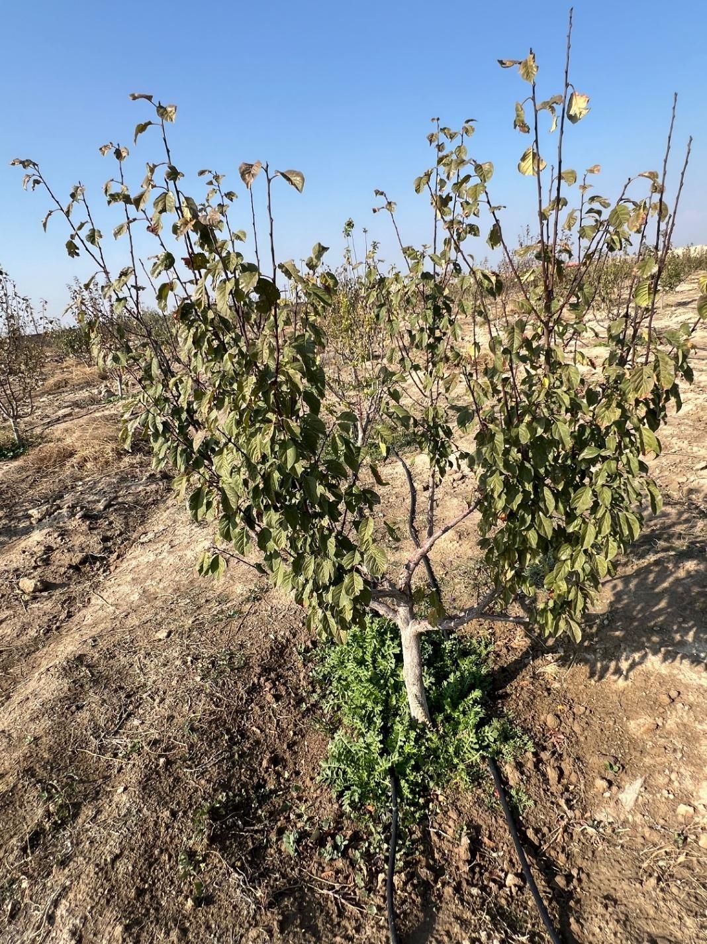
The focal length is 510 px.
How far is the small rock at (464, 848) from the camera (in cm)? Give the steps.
Edges: (464, 833), (465, 868)
True size ≈ 17.9 cm
Apparent size = √((465 - 464)² + (868 - 833)²) = 35 px
Distance = focal length × true size / apparent size = 510 × 17.9 / 35 = 260.8 cm
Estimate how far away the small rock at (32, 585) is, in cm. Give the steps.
Edges: (17, 586), (47, 586)
True size ≈ 29.6 cm
Apparent size = 47 - 17 = 30 px
Distance = focal length × true size / apparent size = 510 × 29.6 / 30 = 503.2 cm
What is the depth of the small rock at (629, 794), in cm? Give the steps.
Edges: (642, 777), (625, 810)
True size ≈ 20.8 cm
Apparent size = √((642 - 625)² + (810 - 777)²) = 37 px
Distance = focal length × true size / apparent size = 510 × 20.8 / 37 = 286.7 cm
